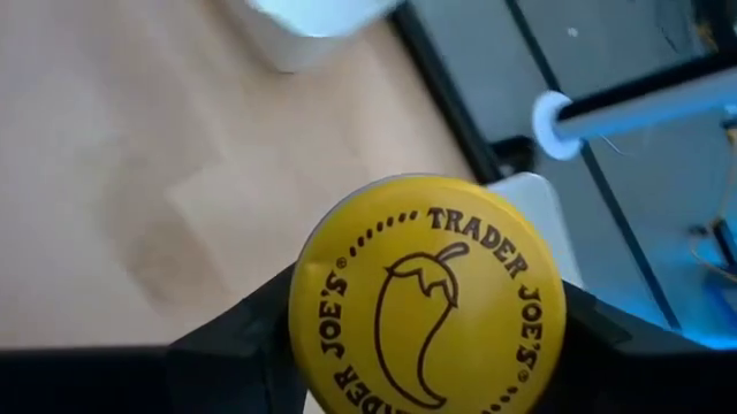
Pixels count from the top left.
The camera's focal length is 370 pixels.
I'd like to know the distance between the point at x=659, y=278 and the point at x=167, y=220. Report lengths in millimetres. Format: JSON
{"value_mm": 2222}
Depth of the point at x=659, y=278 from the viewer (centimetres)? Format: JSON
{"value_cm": 179.5}
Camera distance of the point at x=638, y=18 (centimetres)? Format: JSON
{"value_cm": 184.8}
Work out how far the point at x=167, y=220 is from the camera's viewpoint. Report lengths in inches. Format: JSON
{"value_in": 10.4}
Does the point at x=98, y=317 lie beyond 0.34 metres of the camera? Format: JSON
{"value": false}
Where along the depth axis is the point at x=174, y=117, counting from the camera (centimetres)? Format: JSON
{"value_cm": 27.1}
